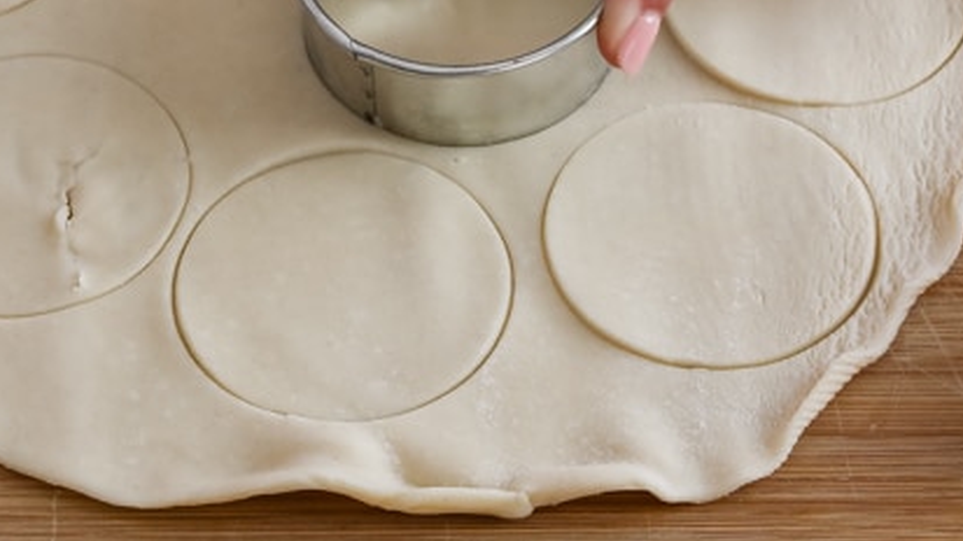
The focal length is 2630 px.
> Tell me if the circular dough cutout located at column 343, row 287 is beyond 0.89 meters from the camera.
No.
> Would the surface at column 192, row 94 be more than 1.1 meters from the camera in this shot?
No.
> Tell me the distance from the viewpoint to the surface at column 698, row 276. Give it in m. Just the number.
0.542
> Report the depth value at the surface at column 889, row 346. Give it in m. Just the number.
0.539
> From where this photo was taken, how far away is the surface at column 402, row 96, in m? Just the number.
0.549
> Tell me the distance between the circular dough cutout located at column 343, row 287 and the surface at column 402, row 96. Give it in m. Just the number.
0.042
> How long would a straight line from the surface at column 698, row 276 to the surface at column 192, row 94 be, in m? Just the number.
0.116
